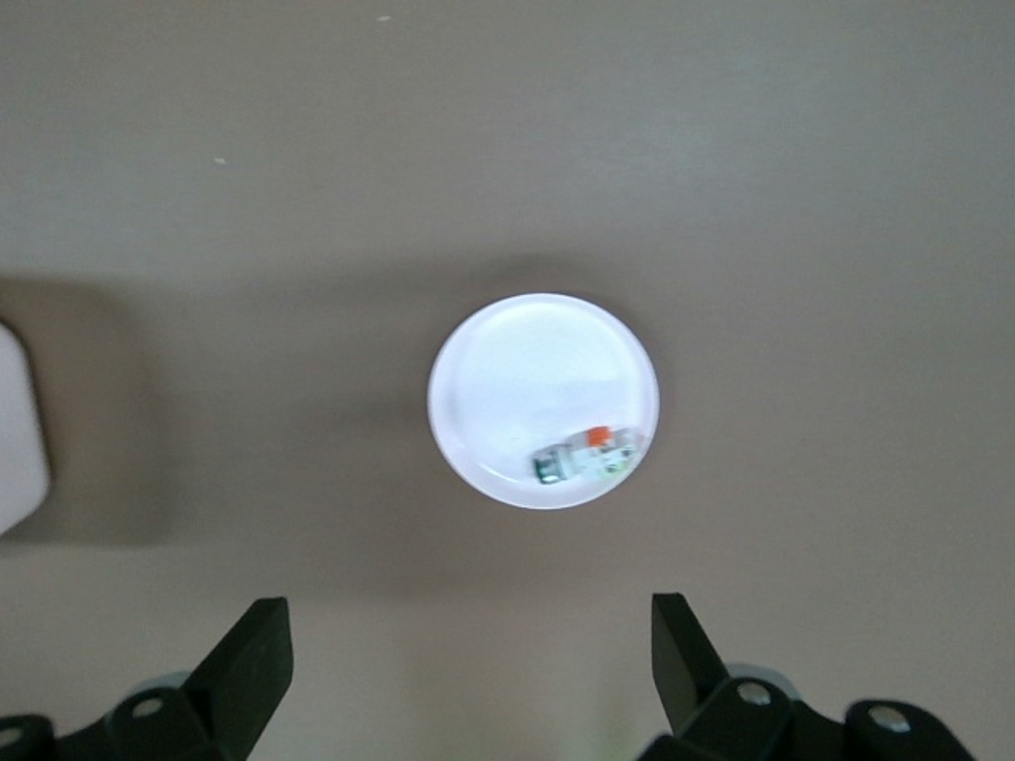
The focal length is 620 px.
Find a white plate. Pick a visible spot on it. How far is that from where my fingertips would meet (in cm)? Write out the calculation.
Where the fingertips would meet: pixel (470, 606), depth: about 16.4 cm
White plate: pixel (541, 368), depth: about 50.4 cm
Ahead = object depth - fingertip depth = 50.4 - 16.4 = 34.0 cm
Right of the fingertips: about 3.6 cm
Down from the fingertips: about -7.2 cm
Distance = sqrt(ahead^2 + right^2 + down^2) = sqrt(34.0^2 + 3.6^2 + (-7.2)^2) = 34.9 cm
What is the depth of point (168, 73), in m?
0.466
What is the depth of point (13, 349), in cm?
51.9
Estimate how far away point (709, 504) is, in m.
0.533
